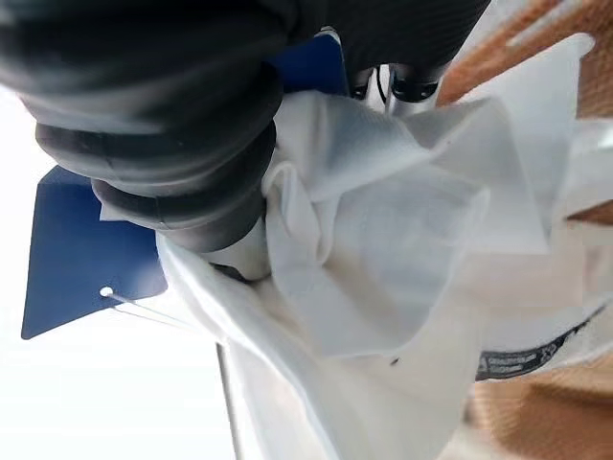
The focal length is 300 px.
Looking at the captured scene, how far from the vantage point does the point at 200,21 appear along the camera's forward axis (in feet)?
0.144

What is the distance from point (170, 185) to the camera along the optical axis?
0.066 metres

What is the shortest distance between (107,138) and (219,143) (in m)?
0.021

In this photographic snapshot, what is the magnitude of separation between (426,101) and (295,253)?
7.9cm

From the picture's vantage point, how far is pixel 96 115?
0.051 meters

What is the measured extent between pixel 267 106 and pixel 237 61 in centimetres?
1.5

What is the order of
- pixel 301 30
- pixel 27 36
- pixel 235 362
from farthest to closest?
pixel 235 362 > pixel 301 30 > pixel 27 36

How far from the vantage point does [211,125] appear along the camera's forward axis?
60 mm

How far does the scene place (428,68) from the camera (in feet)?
0.320

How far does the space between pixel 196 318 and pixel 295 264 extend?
0.030m

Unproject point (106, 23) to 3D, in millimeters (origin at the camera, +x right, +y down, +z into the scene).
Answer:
(-24, -29, 39)

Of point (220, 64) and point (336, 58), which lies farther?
point (336, 58)

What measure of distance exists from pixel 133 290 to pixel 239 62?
0.166 m

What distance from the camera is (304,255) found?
0.080m

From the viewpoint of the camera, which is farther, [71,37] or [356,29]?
[356,29]

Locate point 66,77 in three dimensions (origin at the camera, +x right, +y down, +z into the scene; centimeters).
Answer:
(-3.2, -2.4, 4.2)

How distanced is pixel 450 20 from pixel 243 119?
0.062 meters

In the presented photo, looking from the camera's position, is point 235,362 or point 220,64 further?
point 235,362

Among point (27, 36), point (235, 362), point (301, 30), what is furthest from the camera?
point (235, 362)

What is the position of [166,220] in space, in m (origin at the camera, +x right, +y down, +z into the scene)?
(-0.028, -0.006, 0.068)

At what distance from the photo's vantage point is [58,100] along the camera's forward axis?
4.6 centimetres

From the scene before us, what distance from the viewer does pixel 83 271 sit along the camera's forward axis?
162mm

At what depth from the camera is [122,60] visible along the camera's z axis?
4.3cm
